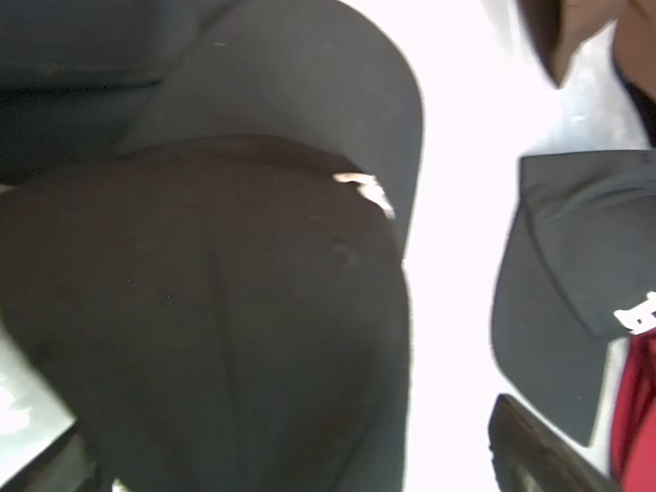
To bring the tool in line with the black cap at pixel [632, 233], nudge it right.
The black cap at pixel [632, 233] lies ahead of the gripper tips, along the gripper axis, by 178 mm.
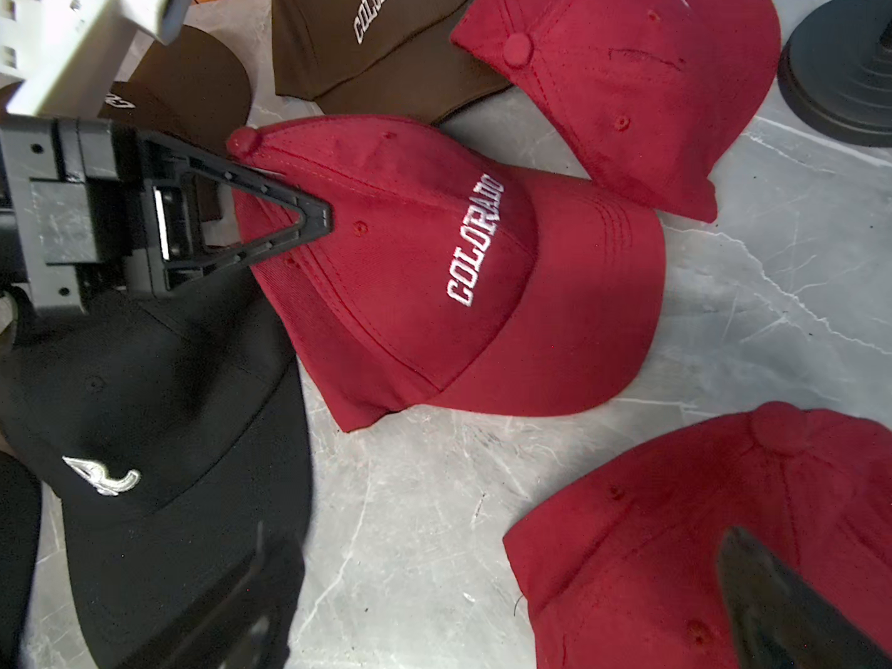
To bring the tool in line with the red COLORADO cap at pixel [811, 477], nudge it right.
The red COLORADO cap at pixel [811, 477] lies ahead of the gripper tips, along the gripper axis, by 31 mm.
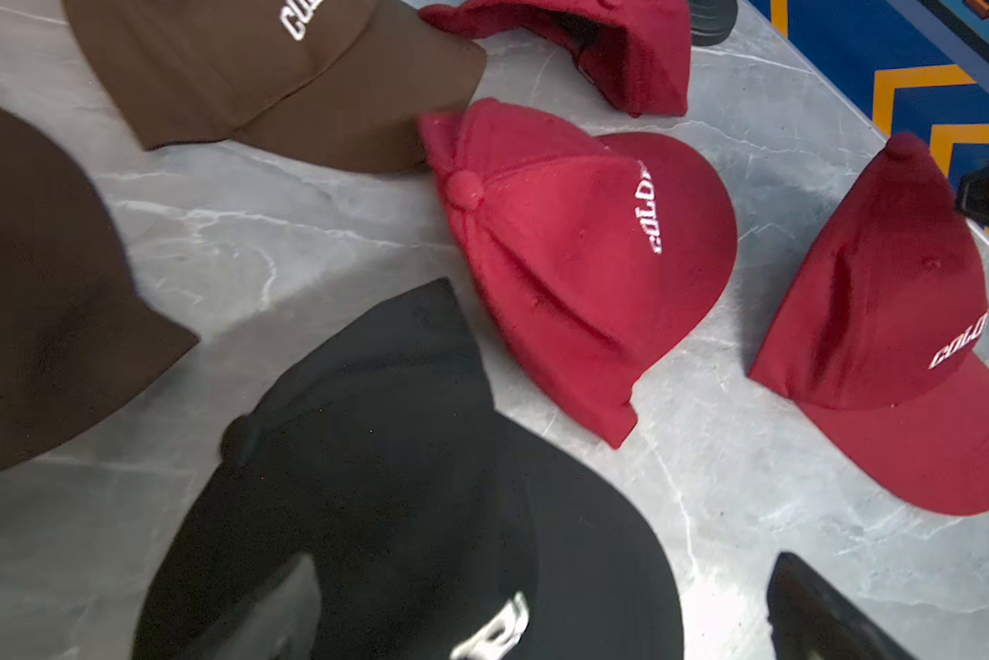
To bring the tool in line with the black cap at pixel [501, 619], nudge it left.
The red COLORADO cap at pixel [867, 354] lies ahead of the gripper tips, along the gripper axis, by 182 mm.
